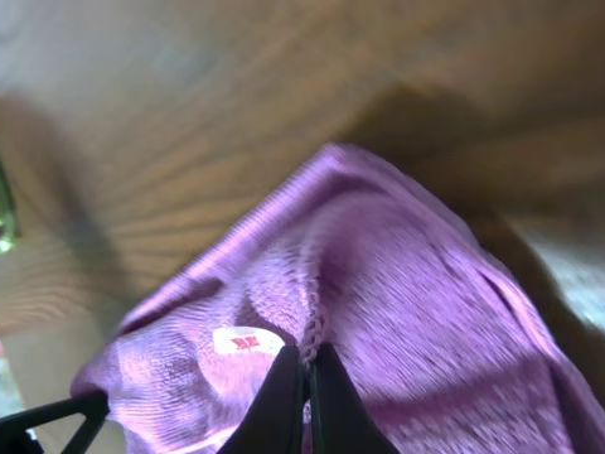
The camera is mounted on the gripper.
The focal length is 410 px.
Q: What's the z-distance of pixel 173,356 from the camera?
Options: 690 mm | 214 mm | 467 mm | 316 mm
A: 214 mm
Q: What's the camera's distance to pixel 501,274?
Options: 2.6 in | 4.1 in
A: 4.1 in
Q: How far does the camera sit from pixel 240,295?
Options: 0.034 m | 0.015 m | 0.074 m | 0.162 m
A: 0.162 m
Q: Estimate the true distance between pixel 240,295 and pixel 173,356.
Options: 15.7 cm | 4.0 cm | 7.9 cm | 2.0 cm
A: 7.9 cm
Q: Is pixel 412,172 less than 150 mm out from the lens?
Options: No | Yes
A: Yes
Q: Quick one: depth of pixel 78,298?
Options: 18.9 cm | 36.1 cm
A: 36.1 cm
